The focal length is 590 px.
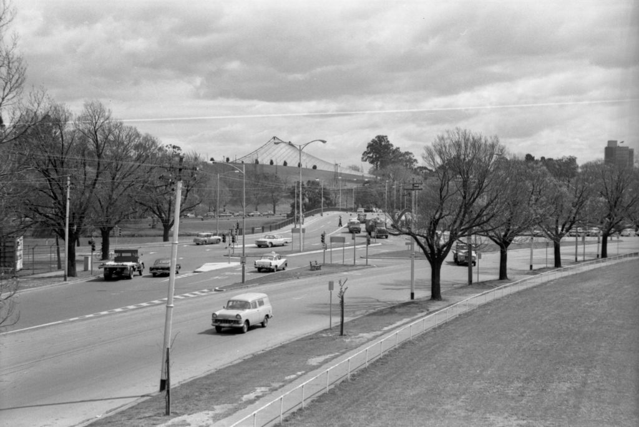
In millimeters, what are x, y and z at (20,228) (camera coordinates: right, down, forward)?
(-13672, 700, 27016)

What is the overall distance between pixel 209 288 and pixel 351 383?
2838 centimetres

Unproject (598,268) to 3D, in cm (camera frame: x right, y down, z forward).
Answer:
(2469, 489, 5228)

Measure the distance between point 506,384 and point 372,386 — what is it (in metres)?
4.17

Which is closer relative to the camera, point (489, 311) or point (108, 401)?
point (108, 401)

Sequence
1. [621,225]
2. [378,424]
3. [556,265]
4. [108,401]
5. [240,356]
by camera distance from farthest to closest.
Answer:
1. [621,225]
2. [556,265]
3. [240,356]
4. [108,401]
5. [378,424]

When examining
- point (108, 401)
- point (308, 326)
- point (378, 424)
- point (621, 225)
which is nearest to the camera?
point (378, 424)

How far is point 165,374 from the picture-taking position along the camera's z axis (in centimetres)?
1848

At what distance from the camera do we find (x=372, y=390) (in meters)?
17.5

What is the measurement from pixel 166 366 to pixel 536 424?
9.94m

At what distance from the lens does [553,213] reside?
53188mm

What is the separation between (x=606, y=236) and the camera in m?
62.9

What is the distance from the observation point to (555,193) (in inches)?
2195

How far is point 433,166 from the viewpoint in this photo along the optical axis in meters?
40.3

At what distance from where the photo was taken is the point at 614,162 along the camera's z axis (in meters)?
25.9

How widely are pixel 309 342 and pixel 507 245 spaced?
89.2ft

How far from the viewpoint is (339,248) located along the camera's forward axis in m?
78.4

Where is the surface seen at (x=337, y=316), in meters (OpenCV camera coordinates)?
(0.97, 5.65, 32.28)

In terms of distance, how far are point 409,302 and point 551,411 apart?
2066 centimetres

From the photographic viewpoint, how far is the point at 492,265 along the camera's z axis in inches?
2486

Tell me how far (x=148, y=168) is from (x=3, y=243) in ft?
141

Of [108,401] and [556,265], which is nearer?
[108,401]
